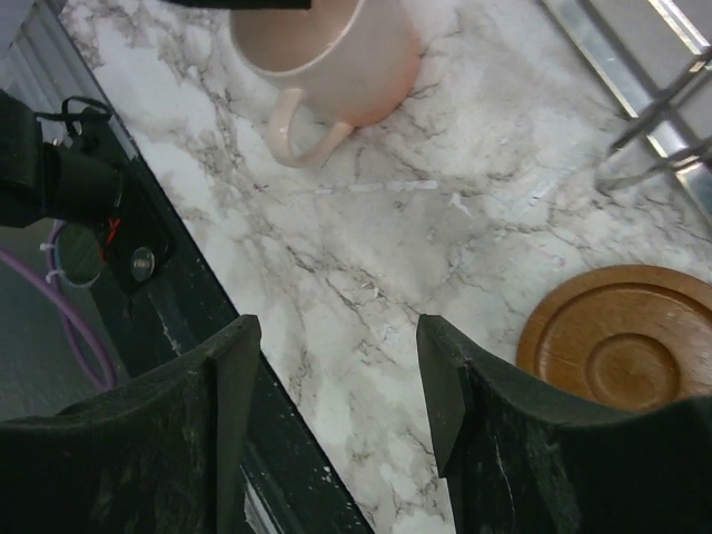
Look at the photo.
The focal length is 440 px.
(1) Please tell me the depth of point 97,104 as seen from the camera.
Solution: 16.7 in
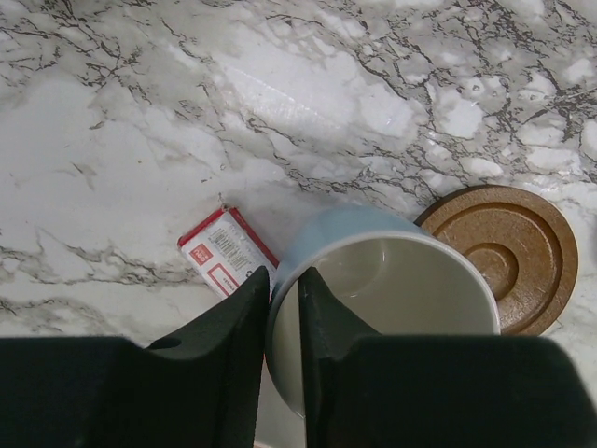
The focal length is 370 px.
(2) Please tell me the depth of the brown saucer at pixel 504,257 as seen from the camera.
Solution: 8.7 in
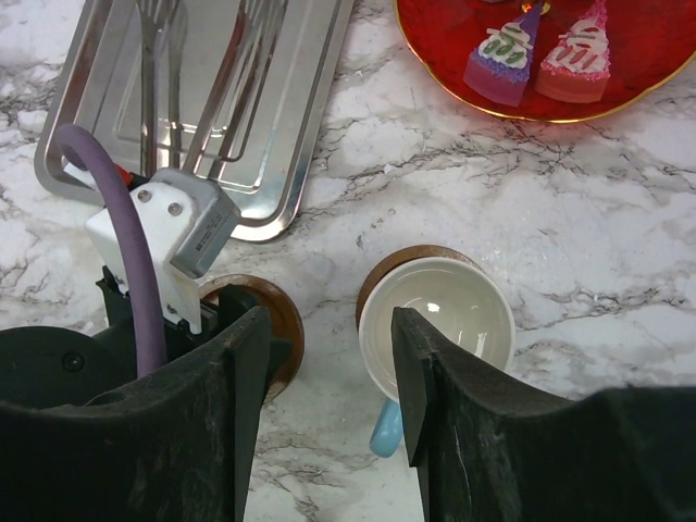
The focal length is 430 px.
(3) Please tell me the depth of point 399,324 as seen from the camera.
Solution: 5.1 in
